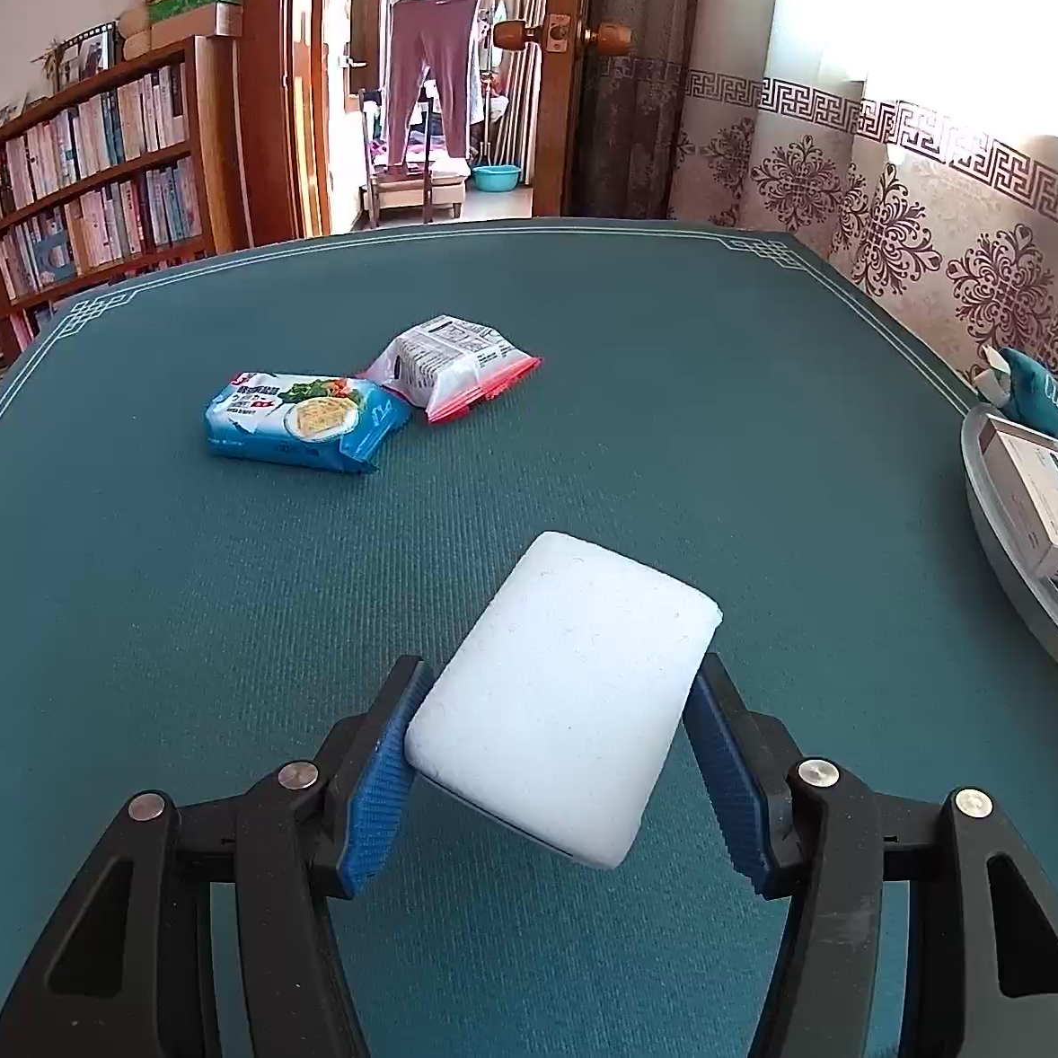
Not the length, the width: how wide is the white rectangular foam sponge block? A rough figure will do. Say it as you would aloud.
=> four centimetres
Could you check which is nearer to the camera, the blue cracker pack at (x=331, y=423) or the white rectangular foam sponge block?
=> the white rectangular foam sponge block
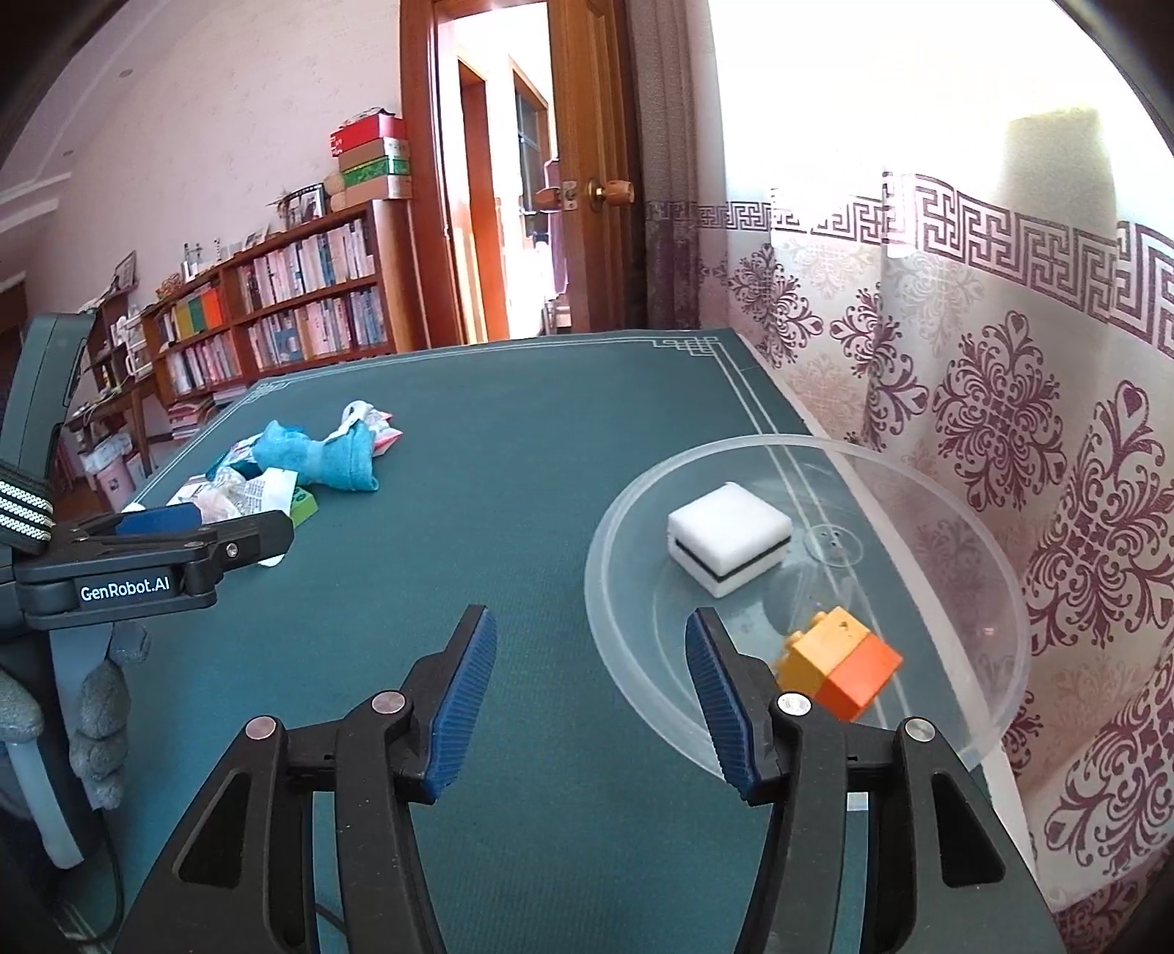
Not the length, the width: how wide is the white sponge? A rough figure will do. Say it as you would aloud.
=> six centimetres
Could you check which is nearer to the camera, the yellow-orange block at (x=813, y=657) or the bowl?
=> the yellow-orange block
